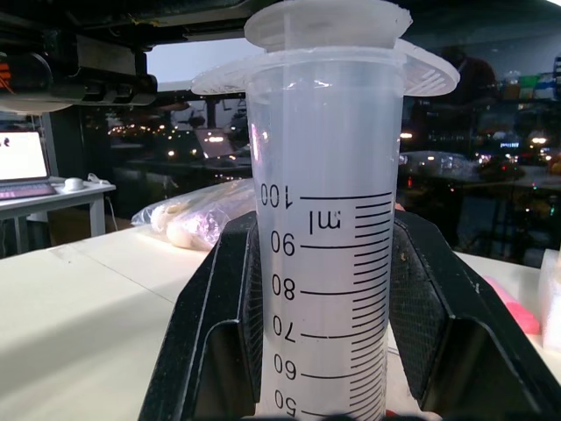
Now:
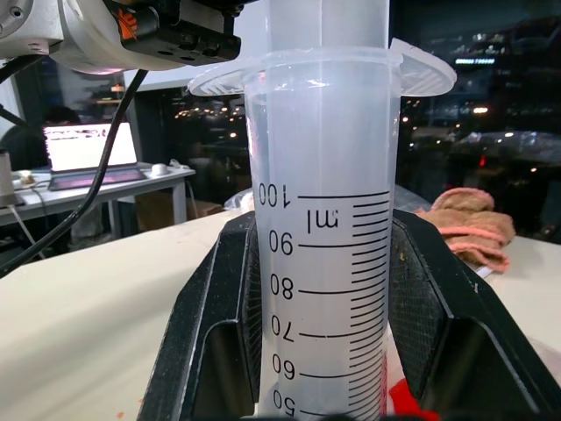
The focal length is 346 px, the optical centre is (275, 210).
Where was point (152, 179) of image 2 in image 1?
[64, 194]
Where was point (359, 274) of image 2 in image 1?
moved
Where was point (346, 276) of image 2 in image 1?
moved
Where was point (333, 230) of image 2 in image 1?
moved
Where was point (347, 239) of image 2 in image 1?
moved
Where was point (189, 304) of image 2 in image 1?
on the gripper
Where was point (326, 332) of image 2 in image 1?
moved
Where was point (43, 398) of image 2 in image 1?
out of view
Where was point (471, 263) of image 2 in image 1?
hidden
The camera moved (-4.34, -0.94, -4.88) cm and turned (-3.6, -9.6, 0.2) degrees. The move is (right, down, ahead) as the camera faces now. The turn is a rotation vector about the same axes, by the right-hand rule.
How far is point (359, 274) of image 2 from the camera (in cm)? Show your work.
In image 1: it moved, so can't triangulate
Estimated depth ≈ 7.4 cm
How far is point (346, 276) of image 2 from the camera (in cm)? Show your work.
In image 1: it moved, so can't triangulate
Estimated depth ≈ 7.3 cm
